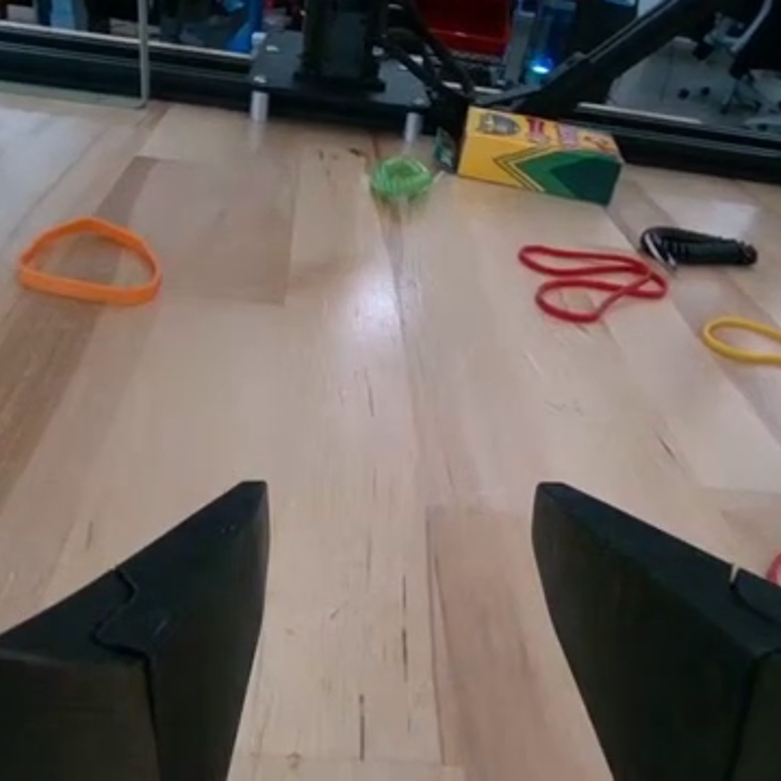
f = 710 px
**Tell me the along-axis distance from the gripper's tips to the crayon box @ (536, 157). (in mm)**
353 mm

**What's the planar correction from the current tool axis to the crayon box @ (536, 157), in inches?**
4.2 in right; 1.8 in up

